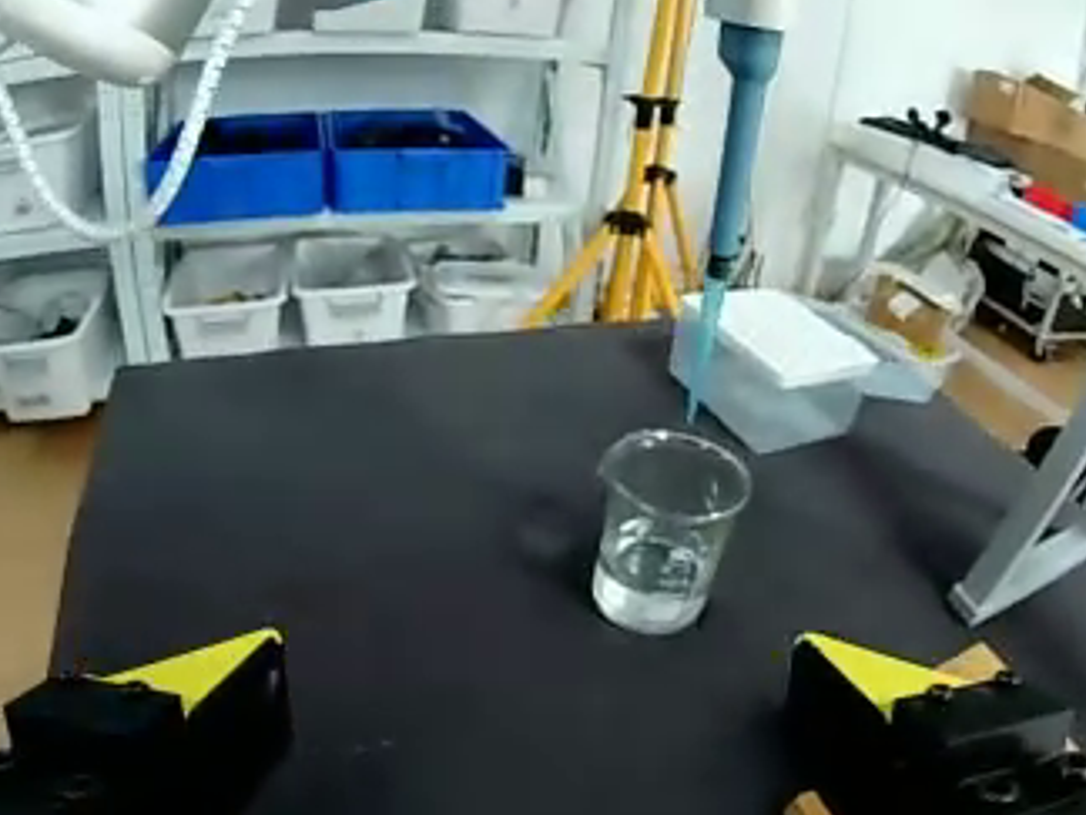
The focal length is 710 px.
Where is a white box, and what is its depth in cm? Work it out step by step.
Position in the image: (346, 266)
Endpoints: (293, 291), (410, 291)
Size in the image = 410 - 293 = 117 px
Physical size: about 29.1 cm
Distance from the camera = focal length * physical size / size in the image = 710 * 29.1 / 117 = 176.6 cm
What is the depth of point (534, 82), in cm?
209.7
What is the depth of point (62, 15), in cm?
23.6
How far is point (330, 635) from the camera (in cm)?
31.1
